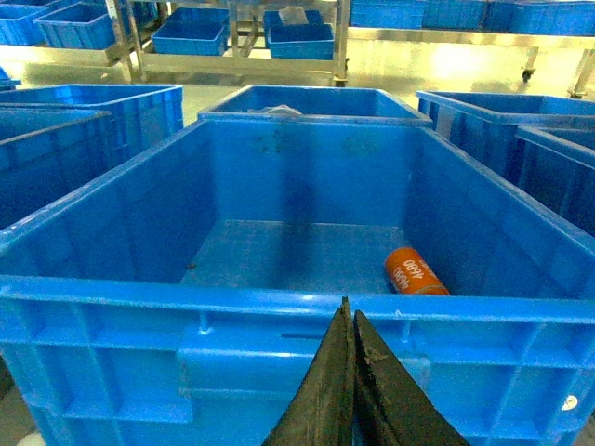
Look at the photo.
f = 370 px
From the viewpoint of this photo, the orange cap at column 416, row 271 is 40.0 cm away.
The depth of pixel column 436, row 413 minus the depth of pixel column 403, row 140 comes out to -45.9 cm.
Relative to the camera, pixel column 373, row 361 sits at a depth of 7.7 cm.
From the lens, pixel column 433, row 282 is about 38.2 cm away.
